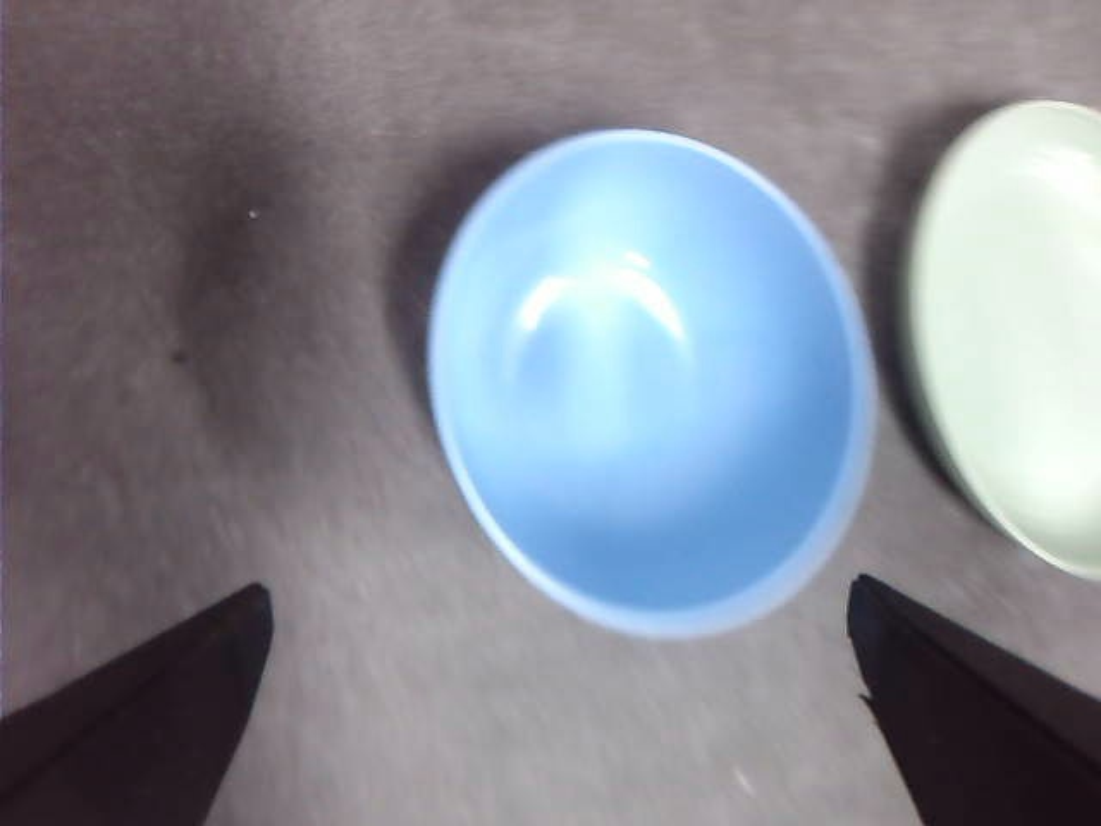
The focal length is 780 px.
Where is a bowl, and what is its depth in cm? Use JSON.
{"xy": [651, 391], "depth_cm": 26.4}
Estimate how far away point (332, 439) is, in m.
0.23
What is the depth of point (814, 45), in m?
0.32
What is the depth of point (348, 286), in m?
0.24
